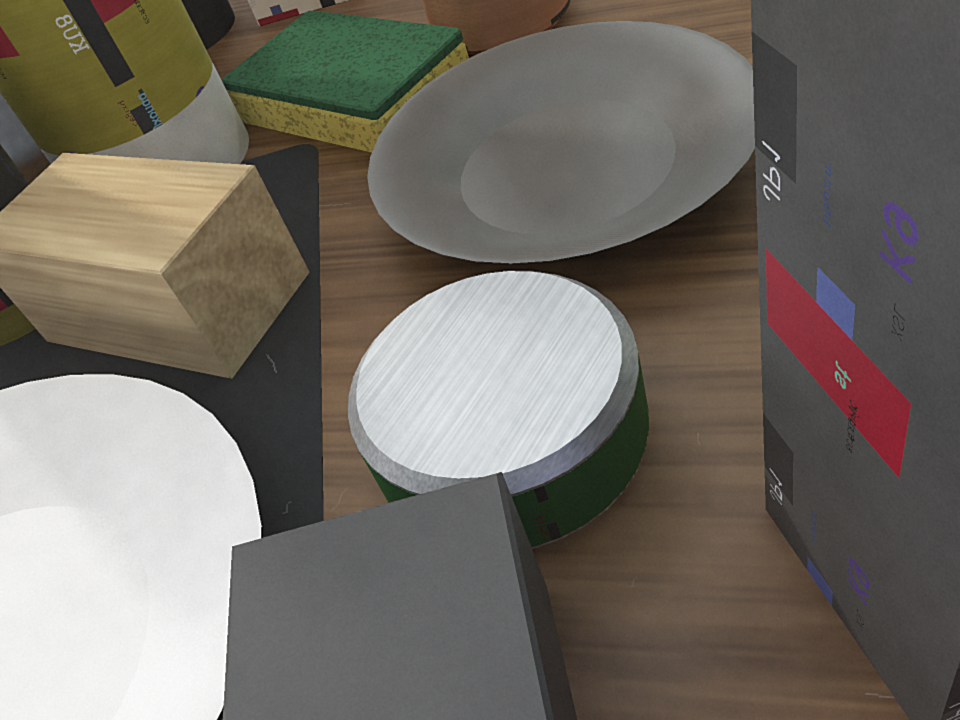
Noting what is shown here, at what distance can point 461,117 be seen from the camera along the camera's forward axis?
1.280 ft

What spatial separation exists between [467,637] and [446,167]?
0.787 ft

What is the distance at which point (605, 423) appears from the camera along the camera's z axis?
0.763 ft

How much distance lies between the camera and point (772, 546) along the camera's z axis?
0.768ft

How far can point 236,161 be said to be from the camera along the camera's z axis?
1.404 feet

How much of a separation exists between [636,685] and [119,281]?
8.32 inches

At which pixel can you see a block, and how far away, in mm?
[150, 259], 297 mm

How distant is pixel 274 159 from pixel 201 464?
19.5 cm

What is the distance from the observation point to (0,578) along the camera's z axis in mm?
286

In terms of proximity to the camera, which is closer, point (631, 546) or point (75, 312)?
point (631, 546)

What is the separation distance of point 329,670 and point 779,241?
0.392ft

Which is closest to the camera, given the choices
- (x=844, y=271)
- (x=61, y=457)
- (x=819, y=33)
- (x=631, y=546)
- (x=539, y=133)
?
(x=819, y=33)

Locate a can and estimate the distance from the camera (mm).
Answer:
(506, 398), 244 mm

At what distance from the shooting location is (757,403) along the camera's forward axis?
26.5 centimetres

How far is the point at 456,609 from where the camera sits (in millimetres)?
181

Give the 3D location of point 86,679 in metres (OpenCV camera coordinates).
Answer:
(-0.111, 0.090, 0.253)

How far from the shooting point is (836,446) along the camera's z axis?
0.578 ft

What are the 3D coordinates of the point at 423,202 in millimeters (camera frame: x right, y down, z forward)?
(-22, -62, 353)

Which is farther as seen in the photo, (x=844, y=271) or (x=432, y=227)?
(x=432, y=227)
